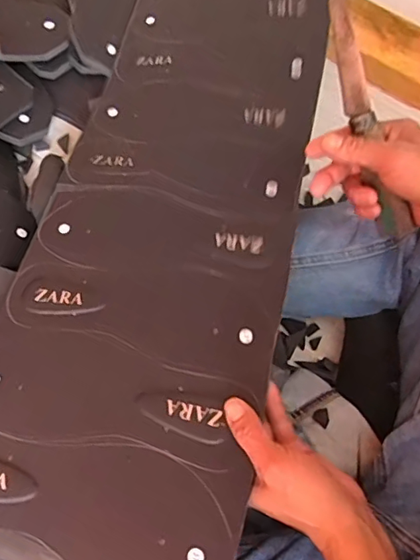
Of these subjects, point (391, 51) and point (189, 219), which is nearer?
point (189, 219)

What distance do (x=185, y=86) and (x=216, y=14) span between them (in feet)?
0.38

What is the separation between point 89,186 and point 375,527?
40.6 centimetres

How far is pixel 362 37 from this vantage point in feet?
2.42

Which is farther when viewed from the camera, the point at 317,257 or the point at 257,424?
the point at 317,257

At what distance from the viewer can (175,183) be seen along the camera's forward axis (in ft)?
1.74

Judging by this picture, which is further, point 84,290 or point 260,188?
point 260,188

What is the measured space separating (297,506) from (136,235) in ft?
0.94

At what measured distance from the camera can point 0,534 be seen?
1.138ft

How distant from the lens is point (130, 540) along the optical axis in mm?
344

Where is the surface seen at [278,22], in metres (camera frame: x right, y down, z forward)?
(0.079, -0.307, 0.635)

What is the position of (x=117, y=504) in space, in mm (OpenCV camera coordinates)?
(-68, 165, 359)

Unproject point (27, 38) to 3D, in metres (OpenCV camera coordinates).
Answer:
(-0.239, -0.314, 0.652)

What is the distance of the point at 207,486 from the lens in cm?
36.2

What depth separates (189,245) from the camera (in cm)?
49.0

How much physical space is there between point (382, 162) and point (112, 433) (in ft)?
0.98

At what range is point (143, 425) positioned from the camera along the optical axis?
391 millimetres

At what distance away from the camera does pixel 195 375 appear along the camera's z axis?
1.350ft

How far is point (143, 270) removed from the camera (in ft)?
1.57

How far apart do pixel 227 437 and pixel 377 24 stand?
0.61 metres

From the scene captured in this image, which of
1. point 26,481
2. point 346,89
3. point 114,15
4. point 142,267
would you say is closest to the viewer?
point 26,481

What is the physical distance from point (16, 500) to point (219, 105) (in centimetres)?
45.5

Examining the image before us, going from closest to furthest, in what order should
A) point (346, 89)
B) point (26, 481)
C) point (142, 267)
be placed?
point (26, 481), point (346, 89), point (142, 267)
